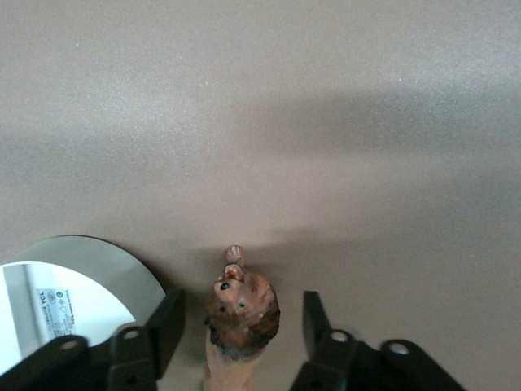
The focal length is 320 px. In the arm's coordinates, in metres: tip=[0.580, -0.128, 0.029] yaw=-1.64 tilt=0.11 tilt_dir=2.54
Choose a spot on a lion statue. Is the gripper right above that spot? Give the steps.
Lion statue: pixel (242, 314)
Going straight down, the gripper lands at: (243, 318)
Error right in the picture ≈ 0.005 m
Error up in the picture ≈ 0.026 m
Picture right, in the arm's axes = (cos(yaw), sin(yaw)) = (cos(-1.64), sin(-1.64)) = (-0.069, -0.998)
Picture up, in the arm's axes = (-sin(yaw), cos(yaw)) = (0.998, -0.069)
Move = error right · picture right + error up · picture up = 0.005 · (-0.069, -0.998) + 0.026 · (0.998, -0.069) = (0.026, -0.007) m
Target = tip + move = (0.580, -0.128) + (0.026, -0.007) = (0.606, -0.135) m
Distance to move = √(0.026² + (-0.007)²) = 0.027 m
Lined up (within 0.02 m)? 0.027 ≥ 0.02, so no
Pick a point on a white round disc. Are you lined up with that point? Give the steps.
White round disc: pixel (73, 285)
Going straight down, the gripper lands at: (243, 318)
Error right in the picture ≈ -0.087 m
Error up in the picture ≈ 0.019 m
Picture right, in the arm's axes = (cos(yaw), sin(yaw)) = (cos(-1.64), sin(-1.64)) = (-0.069, -0.998)
Picture up, in the arm's axes = (-sin(yaw), cos(yaw)) = (0.998, -0.069)
Move = error right · picture right + error up · picture up = -0.087 · (-0.069, -0.998) + 0.019 · (0.998, -0.069) = (0.025, 0.086) m
Target = tip + move = (0.580, -0.128) + (0.025, 0.086) = (0.605, -0.042) m
Distance to move = √(0.025² + 0.086²) = 0.090 m
Lined up (within 0.02 m)? 0.090 ≥ 0.02, so no
